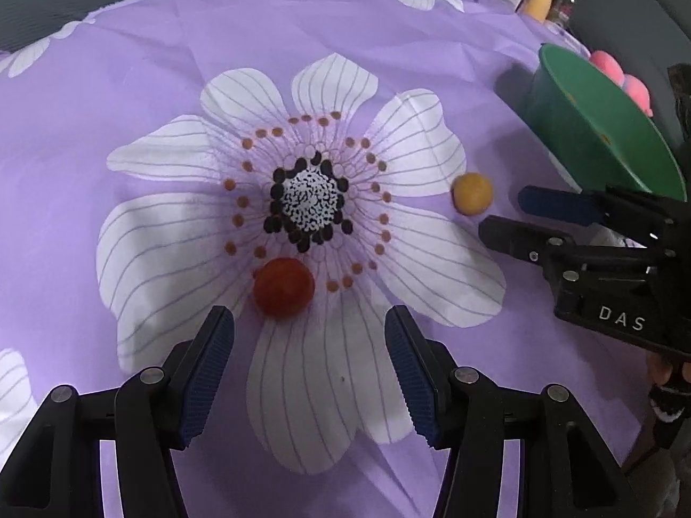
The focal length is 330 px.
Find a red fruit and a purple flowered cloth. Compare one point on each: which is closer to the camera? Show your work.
Red fruit: pixel (282, 286), depth ≈ 14.1 cm
Purple flowered cloth: pixel (154, 38), depth ≈ 24.9 cm
Depths: 14.1 < 24.9
Closer: red fruit
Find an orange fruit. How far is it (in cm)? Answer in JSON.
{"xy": [473, 192], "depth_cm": 18.3}
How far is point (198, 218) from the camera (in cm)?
15.2
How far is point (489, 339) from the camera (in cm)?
15.5
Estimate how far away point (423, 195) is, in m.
0.190
